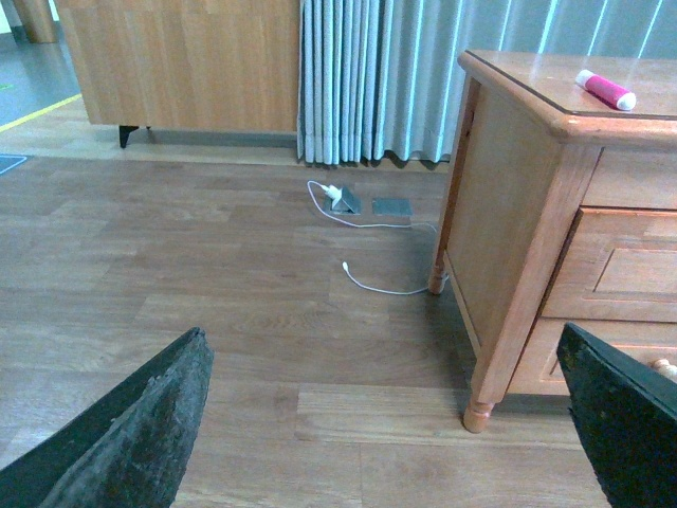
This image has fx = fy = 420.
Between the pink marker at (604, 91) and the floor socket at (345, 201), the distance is 0.92 meters.
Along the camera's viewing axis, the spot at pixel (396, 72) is 1.43 meters out.
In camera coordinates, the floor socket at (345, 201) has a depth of 1.31 meters.
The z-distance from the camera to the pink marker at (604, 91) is 0.42 meters.
